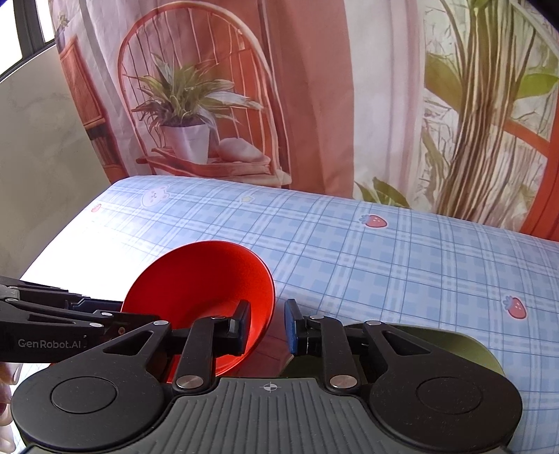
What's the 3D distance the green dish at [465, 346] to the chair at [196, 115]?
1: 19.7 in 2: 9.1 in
1
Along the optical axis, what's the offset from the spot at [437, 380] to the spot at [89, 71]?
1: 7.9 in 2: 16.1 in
2
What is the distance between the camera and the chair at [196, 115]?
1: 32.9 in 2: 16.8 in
2
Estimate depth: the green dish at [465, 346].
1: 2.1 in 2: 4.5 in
2
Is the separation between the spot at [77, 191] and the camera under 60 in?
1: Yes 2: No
1
